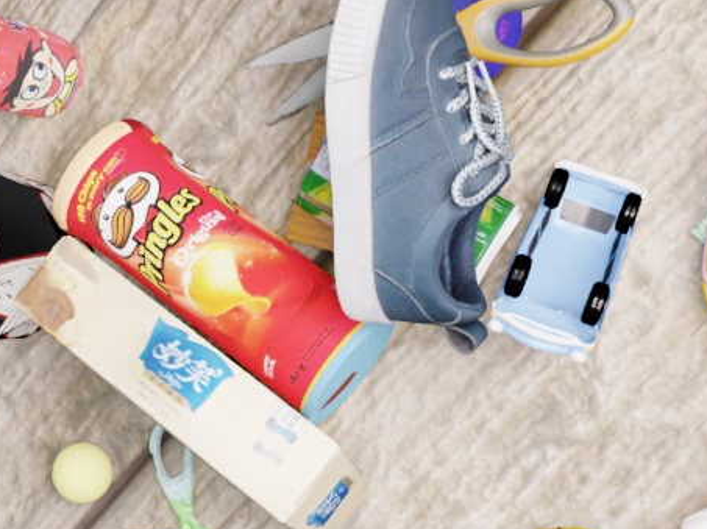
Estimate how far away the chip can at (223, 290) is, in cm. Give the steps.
Opposite edges: (76, 155), (360, 385)
Real size across the view ≈ 22.8 cm
Apparent size = sqrt((360 - 76)^2 + (385 - 155)^2) = 365 px
Focal length ≈ 1430 px
Depth = focal length * real size / apparent size = 1430 * 22.8 / 365 = 89.3 cm
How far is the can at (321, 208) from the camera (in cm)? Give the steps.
Opposite edges: (298, 187), (503, 247)
Real size across the view ≈ 12.6 cm
Apparent size = sqrt((503 - 298)^2 + (247 - 187)^2) = 214 px
Depth = focal length * real size / apparent size = 1430 * 12.6 / 214 = 84.2 cm
